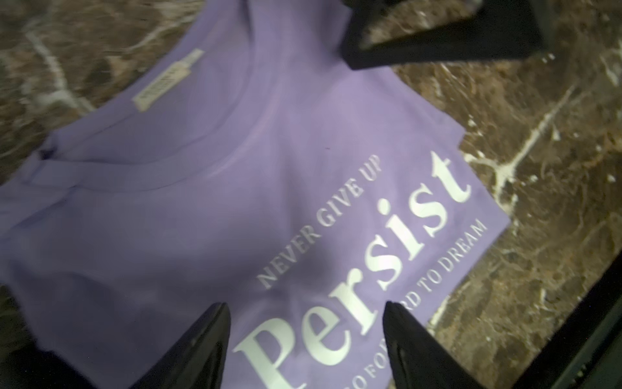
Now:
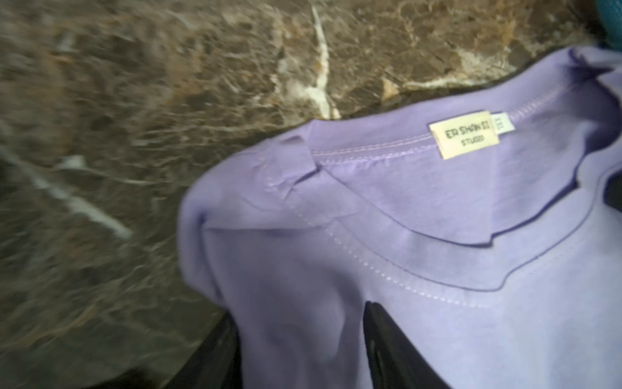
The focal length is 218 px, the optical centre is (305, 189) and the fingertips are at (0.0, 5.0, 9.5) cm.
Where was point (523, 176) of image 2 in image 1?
[220, 77]
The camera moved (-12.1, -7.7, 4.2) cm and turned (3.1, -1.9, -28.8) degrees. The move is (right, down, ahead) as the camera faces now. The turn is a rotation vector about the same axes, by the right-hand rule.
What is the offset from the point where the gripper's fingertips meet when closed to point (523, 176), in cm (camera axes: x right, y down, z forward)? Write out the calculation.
Same point in image 1: (220, 77)
Lens distortion: small
Without the rotation = (220, 77) rotated by (-3.1, 1.9, 28.8) degrees = (289, 68)
Disparity in x = 289 - 523 = -234 px
Pixels from centre = 289 - 305 = -16 px
Depth = (focal length * move right - pixels from centre * move ahead) / disparity = (218 * (-12.1) - (-16) * 4.2) / (-234) = (-2637.8 - (-67.2)) / (-234) = -2570.6 / (-234) = 11.0 cm
Right of the camera = (x - centre x) * depth / focal length = (523 - 305) * 11.0 / 218 = 11.0 cm
Down from the camera = (y - centre y) * depth / focal length = (176 - 189) * 11.0 / 218 = -0.7 cm
Offset = (right, down, depth) - fingertips = (11.0, -0.7, 11.0) - (0.0, 5.0, 9.5) = (11.0, -5.7, 1.5) cm
Between the fingers? no
